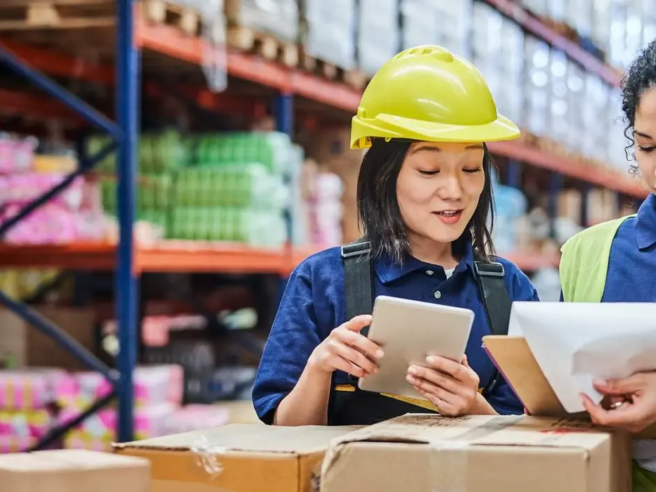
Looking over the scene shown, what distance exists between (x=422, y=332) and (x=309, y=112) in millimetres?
5299

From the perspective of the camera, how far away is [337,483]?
1592mm

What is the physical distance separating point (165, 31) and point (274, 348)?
2.85 m

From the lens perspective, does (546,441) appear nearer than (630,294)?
Yes

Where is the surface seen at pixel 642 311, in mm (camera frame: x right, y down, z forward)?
(404, 85, 1498)

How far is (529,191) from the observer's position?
11.0 meters

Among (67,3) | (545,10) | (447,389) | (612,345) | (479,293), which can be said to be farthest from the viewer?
(545,10)

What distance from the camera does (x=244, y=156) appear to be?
537cm

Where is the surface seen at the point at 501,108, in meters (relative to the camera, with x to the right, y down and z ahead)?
(1.13, -0.89, 7.65)

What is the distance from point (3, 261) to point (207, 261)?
824 millimetres

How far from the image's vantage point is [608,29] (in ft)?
34.0

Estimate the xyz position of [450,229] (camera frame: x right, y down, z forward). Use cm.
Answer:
(22, -3, 216)

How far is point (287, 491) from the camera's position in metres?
1.62

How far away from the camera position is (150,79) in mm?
5868

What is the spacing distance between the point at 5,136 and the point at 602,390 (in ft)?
20.6

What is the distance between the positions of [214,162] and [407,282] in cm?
329

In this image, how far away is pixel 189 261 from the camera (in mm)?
4970

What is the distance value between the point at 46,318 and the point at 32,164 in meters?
1.01

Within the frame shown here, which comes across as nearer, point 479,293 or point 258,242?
point 479,293

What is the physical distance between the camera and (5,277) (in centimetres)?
667

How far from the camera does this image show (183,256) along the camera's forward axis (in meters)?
4.93

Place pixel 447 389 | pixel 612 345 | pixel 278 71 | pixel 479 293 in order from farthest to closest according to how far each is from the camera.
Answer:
pixel 278 71 → pixel 479 293 → pixel 447 389 → pixel 612 345
